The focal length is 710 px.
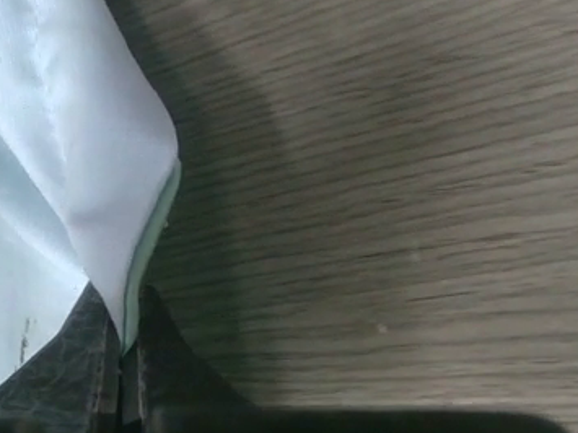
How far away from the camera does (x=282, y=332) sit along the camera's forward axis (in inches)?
6.85

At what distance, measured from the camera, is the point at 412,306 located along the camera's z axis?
162mm

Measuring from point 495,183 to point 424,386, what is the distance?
0.160ft

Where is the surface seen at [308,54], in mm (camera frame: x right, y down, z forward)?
(3, -34, 153)

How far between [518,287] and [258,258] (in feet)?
0.182

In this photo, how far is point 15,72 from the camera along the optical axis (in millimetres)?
145

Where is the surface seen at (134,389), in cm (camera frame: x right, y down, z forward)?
(-1.9, 2.2, 8.7)

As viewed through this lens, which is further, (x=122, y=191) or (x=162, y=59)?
(x=162, y=59)

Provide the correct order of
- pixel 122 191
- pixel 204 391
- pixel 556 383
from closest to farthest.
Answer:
pixel 204 391 < pixel 122 191 < pixel 556 383

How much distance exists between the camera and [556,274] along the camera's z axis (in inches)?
5.94

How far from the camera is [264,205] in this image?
0.166 m

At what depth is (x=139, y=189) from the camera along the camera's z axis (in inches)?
5.38

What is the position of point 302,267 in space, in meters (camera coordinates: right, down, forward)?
(0.002, 0.012, 0.167)

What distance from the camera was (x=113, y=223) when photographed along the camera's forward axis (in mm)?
133

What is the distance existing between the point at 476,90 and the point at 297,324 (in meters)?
0.066

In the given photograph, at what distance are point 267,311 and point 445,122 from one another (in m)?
0.060

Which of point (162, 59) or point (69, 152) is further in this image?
point (162, 59)

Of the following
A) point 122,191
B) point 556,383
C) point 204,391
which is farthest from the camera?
point 556,383

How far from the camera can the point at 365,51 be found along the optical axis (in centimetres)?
15.0

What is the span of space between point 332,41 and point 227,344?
0.079 m

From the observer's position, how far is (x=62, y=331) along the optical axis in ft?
0.351

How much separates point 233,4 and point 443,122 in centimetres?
5.1

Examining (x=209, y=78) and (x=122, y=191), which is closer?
(x=122, y=191)
